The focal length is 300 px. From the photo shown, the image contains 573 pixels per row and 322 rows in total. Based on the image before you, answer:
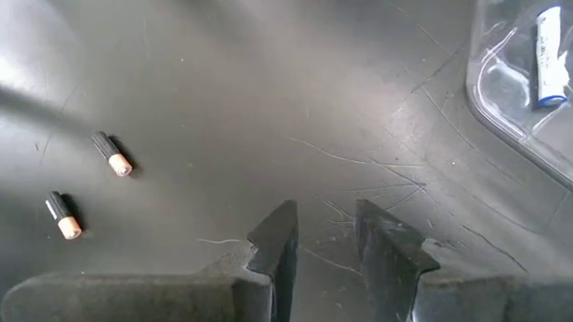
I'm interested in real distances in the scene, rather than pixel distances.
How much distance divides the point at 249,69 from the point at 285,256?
6.42 inches

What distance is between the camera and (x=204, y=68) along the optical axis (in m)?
0.222

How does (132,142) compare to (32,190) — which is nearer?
(132,142)

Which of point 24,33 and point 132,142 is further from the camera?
point 24,33

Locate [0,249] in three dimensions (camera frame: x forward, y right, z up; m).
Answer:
(0.269, -0.252, -0.078)

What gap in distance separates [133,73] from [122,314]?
256 mm

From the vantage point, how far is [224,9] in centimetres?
22.7

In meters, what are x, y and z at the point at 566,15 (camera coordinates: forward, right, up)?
(0.138, 0.131, 0.068)

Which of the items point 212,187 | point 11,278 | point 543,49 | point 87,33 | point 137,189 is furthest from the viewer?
point 87,33

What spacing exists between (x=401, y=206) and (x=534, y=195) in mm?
56

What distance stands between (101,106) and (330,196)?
21.3 centimetres

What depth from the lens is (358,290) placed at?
150 mm

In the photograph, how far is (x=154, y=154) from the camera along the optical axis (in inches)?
8.76

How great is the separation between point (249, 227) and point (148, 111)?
4.99 inches

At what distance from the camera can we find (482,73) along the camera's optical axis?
14.8 cm

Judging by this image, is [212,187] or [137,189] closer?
[212,187]

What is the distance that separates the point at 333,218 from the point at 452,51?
0.108 meters

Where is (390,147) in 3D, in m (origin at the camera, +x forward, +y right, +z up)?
(0.158, 0.055, 0.007)

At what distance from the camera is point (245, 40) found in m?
0.212

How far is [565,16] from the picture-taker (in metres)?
0.138

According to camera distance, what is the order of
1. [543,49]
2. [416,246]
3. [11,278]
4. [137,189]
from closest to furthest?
[416,246], [543,49], [137,189], [11,278]

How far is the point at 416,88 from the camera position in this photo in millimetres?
160

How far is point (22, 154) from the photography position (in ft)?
0.944
